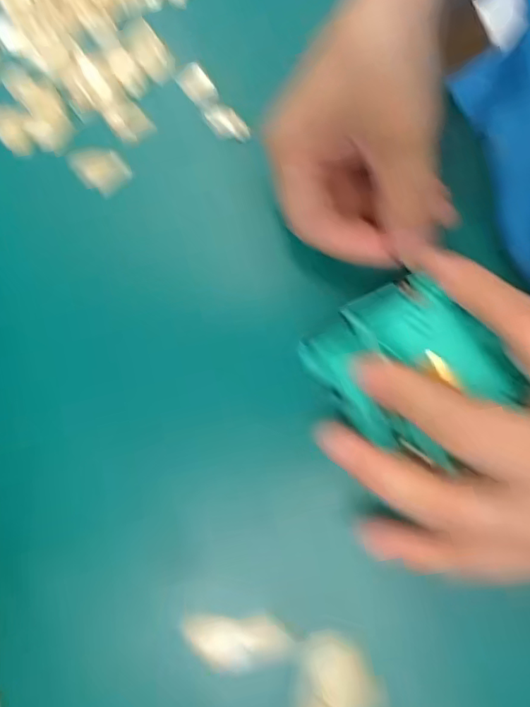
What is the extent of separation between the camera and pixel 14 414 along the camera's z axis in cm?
62.7

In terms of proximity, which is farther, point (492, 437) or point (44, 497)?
point (44, 497)

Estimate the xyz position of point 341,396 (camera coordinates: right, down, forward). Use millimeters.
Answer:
(33, 17, 258)

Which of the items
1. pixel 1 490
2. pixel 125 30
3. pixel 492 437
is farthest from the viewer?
pixel 1 490

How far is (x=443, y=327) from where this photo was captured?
0.766ft

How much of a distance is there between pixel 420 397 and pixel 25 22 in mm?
293

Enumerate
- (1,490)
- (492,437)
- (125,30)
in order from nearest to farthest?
(492,437)
(125,30)
(1,490)

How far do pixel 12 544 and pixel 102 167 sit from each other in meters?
0.473

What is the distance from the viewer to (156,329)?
69.8 centimetres

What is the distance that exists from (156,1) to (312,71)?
14.5 cm

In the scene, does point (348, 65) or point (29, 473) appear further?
point (29, 473)

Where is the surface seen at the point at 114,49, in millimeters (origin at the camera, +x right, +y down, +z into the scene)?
(-86, -173, 287)

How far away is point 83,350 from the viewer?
2.158ft

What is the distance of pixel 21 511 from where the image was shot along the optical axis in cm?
62.4

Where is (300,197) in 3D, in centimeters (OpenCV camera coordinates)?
(1.5, -6.8, 23.6)

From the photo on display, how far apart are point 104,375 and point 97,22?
1.484ft

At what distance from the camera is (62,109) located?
28.3 centimetres

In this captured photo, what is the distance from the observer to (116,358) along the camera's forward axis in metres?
0.680

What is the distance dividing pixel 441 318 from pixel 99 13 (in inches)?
10.00

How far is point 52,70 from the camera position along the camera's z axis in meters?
0.286

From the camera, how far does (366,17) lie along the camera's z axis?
0.215m

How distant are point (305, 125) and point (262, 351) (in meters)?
0.521

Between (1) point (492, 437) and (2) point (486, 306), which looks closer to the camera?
(1) point (492, 437)
